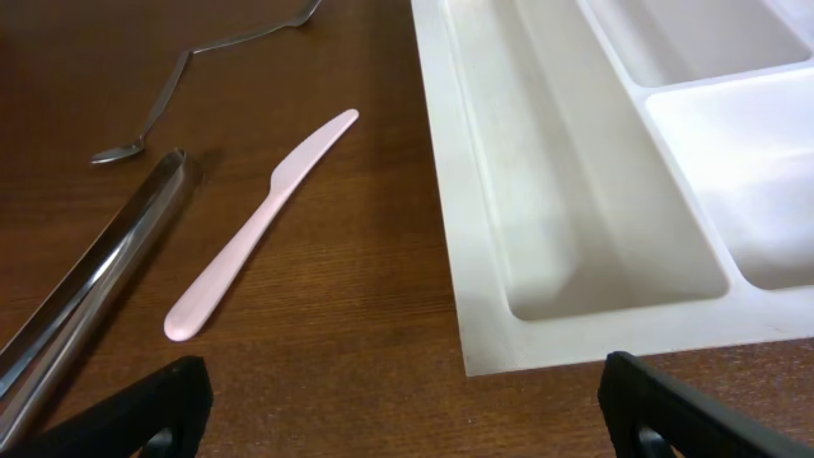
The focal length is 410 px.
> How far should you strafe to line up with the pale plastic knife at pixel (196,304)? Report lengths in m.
left: 0.112
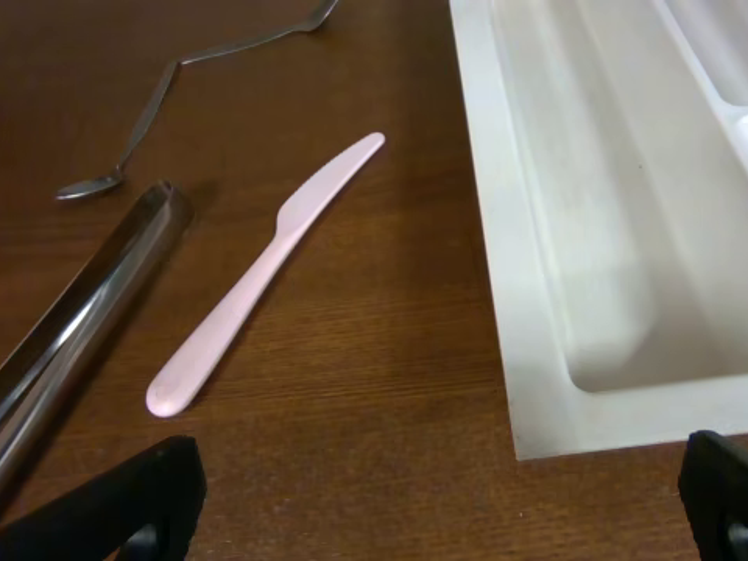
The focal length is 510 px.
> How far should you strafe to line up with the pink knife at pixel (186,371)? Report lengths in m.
left: 0.112
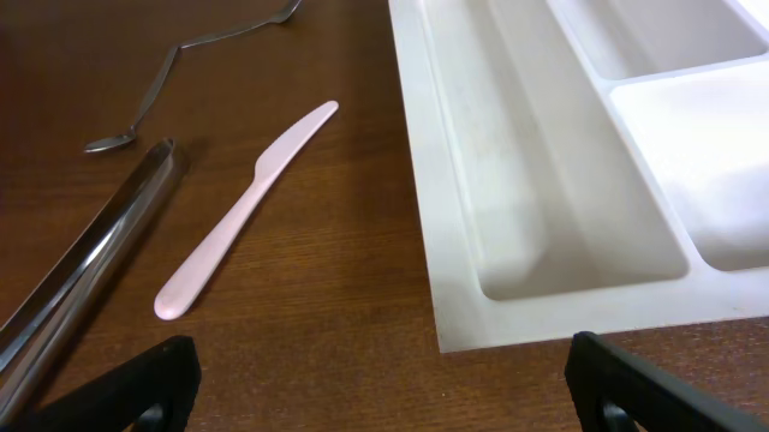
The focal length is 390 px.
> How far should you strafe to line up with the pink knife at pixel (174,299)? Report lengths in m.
left: 0.116
